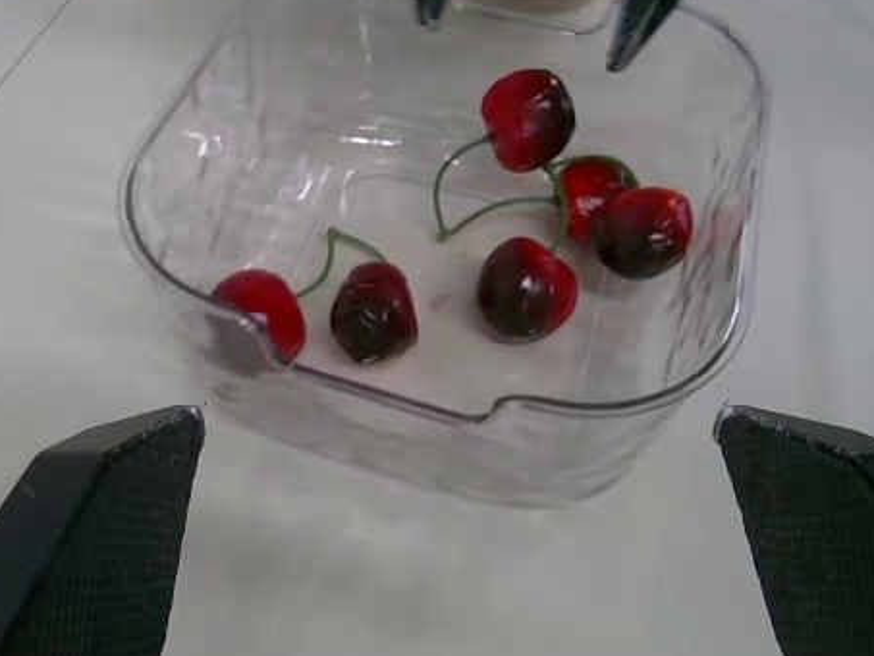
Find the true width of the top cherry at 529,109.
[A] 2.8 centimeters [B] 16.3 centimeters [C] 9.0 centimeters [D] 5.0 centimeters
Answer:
A
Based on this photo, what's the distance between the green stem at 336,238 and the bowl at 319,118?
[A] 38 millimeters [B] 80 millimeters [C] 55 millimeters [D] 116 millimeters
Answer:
C
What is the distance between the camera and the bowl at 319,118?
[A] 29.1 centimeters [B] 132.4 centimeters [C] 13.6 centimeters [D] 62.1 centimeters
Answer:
A
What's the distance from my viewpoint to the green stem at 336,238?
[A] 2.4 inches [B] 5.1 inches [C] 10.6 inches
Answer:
C
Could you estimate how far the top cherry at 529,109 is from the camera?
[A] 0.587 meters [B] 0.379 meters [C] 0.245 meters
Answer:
C
